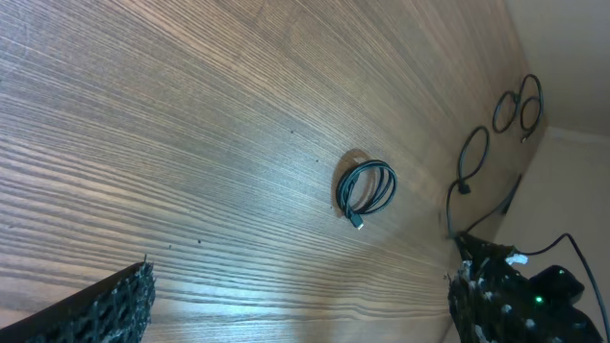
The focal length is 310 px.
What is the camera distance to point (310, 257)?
44.9 cm

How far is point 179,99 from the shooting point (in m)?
0.28

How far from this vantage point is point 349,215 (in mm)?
457

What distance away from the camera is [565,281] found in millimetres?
616

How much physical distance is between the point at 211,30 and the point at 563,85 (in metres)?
0.81

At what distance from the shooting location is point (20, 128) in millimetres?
220

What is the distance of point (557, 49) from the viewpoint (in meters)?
0.62

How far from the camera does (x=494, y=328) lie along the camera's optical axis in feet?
0.25

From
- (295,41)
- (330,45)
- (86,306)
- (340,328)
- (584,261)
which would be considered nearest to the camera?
(86,306)

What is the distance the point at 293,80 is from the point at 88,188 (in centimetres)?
22.0

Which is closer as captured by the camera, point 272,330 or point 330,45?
point 330,45

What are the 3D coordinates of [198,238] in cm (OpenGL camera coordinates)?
(-11.3, -7.2, -33.2)

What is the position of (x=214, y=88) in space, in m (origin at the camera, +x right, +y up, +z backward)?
(-0.085, 0.078, -0.293)

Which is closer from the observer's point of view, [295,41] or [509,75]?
[295,41]

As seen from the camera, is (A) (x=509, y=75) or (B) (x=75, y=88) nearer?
(B) (x=75, y=88)

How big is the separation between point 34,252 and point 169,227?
10.3 centimetres

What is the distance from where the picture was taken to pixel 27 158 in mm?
227

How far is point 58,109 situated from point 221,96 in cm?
12.7

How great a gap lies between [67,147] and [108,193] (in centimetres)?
4.8

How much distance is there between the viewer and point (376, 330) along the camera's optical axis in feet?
2.12

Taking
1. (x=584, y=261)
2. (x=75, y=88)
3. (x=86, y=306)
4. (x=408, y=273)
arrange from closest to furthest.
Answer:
(x=86, y=306)
(x=75, y=88)
(x=408, y=273)
(x=584, y=261)

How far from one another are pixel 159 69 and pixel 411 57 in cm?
34.4

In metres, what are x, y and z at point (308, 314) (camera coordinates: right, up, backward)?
(0.005, -0.225, -0.488)
